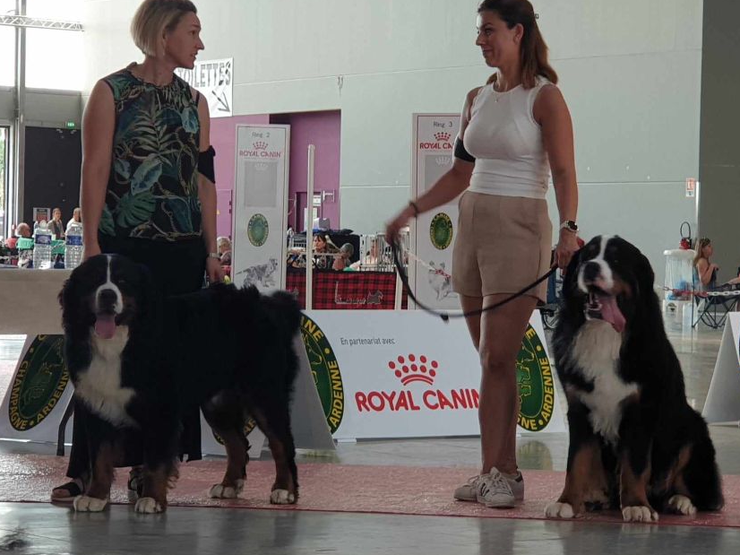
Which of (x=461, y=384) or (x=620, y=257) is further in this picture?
(x=461, y=384)

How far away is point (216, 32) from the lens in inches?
1044

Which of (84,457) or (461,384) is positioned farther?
(461,384)

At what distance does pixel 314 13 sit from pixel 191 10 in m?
20.3

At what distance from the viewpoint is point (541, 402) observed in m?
7.75

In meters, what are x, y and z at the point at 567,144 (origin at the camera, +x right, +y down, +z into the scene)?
(0.68, -0.46, 4.69)

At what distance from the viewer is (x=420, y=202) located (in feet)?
16.5

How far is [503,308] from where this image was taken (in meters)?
4.77

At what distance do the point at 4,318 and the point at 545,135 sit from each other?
2808 mm

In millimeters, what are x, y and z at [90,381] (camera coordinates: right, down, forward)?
(-898, 334, 4389)

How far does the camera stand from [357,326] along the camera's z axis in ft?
23.8

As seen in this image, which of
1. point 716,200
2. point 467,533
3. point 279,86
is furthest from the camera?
point 279,86

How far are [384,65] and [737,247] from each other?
6909mm

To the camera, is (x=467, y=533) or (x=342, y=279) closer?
(x=467, y=533)

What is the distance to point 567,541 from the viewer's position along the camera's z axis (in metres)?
4.19

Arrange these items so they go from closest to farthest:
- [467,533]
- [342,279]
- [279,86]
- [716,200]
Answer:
[467,533] < [342,279] < [716,200] < [279,86]

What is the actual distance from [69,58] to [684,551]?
89.8 feet

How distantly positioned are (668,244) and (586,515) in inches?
621

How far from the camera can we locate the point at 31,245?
18680mm

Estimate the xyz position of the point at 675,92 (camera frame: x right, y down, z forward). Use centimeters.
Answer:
(447, -270, 1983)

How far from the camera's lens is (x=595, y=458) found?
467 cm

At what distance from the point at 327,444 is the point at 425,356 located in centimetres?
119

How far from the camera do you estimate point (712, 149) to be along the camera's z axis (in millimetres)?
19839
